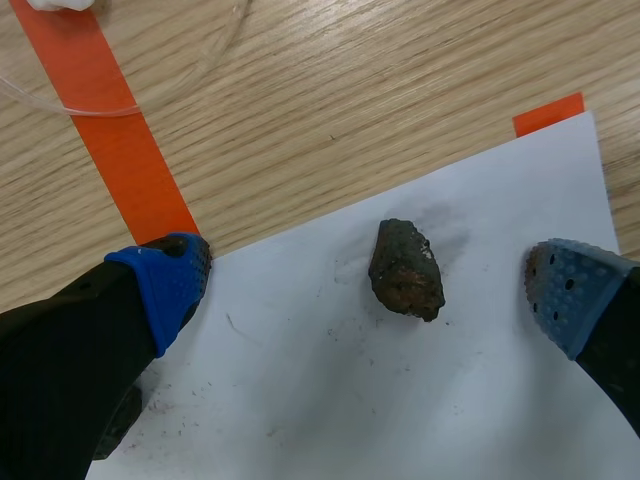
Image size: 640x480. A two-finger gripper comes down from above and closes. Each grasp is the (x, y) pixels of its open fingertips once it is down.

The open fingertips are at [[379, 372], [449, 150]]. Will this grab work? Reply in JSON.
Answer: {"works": true}

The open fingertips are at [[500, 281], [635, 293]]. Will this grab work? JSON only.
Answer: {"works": false, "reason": "misses"}

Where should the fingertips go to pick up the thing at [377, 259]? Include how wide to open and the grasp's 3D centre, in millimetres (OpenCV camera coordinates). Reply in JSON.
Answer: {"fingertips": [[331, 257], [469, 270]], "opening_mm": 41, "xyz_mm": [23, 5, 117]}

